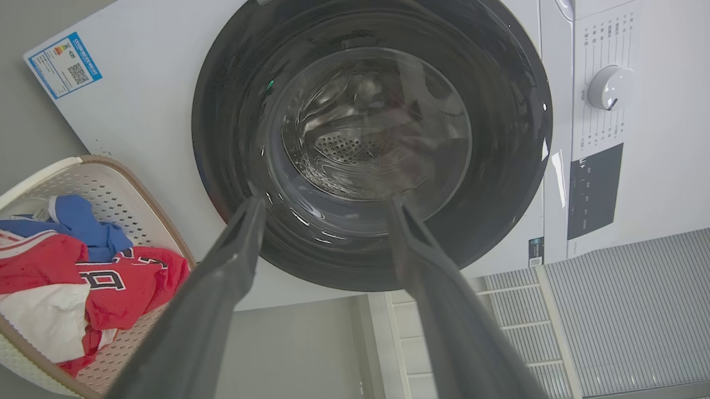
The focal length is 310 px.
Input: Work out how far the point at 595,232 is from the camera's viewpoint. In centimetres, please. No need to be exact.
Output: 54
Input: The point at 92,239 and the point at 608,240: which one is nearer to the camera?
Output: point at 92,239
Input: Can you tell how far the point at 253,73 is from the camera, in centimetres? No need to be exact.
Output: 38
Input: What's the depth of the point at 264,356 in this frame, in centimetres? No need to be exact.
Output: 92
